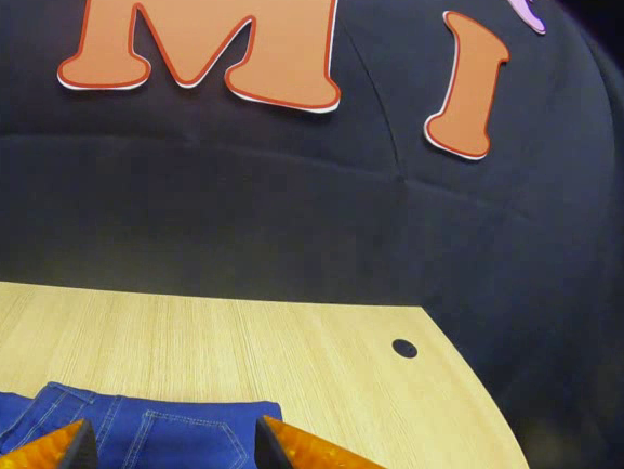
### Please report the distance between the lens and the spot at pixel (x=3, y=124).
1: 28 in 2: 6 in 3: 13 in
3

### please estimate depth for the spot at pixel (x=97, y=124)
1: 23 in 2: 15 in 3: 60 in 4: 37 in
2

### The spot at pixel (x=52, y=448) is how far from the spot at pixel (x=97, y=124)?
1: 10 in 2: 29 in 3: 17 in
3

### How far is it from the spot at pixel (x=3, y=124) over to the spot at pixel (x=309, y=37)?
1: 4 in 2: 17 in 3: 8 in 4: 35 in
2

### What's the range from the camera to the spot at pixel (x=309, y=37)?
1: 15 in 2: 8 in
1

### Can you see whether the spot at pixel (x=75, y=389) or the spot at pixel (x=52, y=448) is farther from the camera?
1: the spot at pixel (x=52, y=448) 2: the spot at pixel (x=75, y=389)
2

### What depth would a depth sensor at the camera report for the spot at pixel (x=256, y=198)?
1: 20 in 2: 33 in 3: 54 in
1

